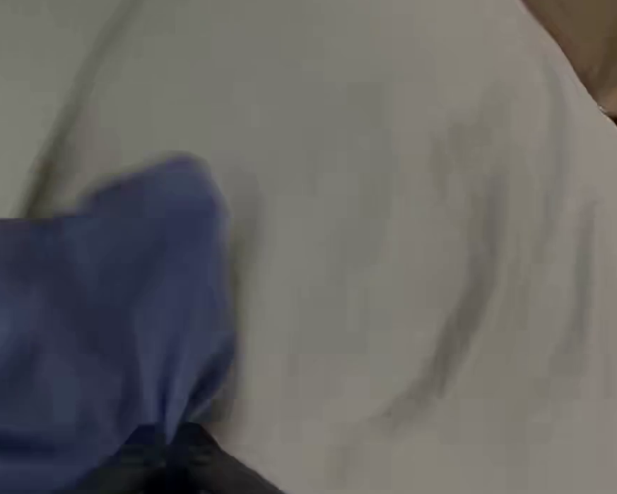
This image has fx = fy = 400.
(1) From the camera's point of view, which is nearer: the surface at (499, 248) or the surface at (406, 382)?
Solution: The surface at (406, 382)
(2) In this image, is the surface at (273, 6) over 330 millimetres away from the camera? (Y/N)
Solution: N
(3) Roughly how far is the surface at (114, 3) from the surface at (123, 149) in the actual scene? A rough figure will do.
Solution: ~104 millimetres
